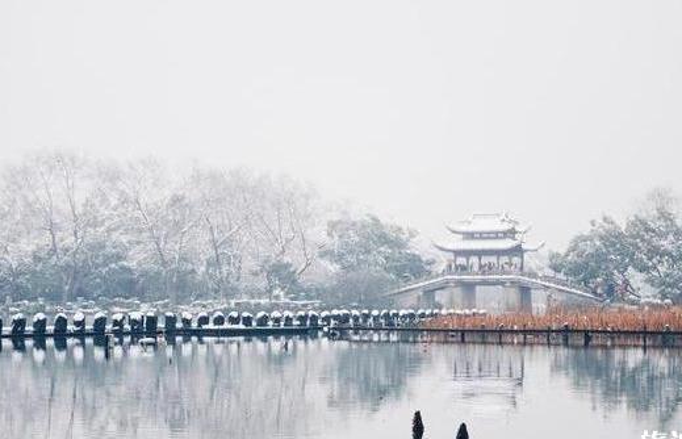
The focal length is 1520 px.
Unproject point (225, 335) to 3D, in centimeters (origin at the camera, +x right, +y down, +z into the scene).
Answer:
(-534, 537, 7022)

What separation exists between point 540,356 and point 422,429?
23.4 m

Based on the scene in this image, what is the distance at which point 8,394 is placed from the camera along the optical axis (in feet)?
128

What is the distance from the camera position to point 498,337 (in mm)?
65529

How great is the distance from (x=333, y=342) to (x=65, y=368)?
71.6ft

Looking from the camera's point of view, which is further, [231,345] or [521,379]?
[231,345]

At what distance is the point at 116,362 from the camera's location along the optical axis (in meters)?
50.9

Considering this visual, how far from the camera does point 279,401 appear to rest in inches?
1538

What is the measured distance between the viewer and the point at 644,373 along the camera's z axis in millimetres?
46776

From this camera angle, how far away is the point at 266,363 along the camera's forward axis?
2048 inches

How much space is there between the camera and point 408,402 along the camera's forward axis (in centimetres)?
3965

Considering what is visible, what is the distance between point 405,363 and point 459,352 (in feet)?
17.5

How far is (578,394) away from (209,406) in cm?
1022

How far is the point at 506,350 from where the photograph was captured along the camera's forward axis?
193 feet

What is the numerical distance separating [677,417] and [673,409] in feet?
5.40

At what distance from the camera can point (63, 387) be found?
136 feet

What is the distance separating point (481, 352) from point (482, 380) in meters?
12.2

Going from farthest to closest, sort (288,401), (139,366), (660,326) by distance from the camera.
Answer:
(660,326) > (139,366) > (288,401)

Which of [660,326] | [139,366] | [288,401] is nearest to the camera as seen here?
[288,401]

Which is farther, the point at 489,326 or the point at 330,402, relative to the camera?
the point at 489,326

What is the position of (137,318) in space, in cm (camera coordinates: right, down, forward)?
(-909, 443, 6784)

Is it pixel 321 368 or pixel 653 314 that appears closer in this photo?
pixel 321 368

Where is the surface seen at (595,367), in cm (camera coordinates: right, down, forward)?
(830, 481, 4953)
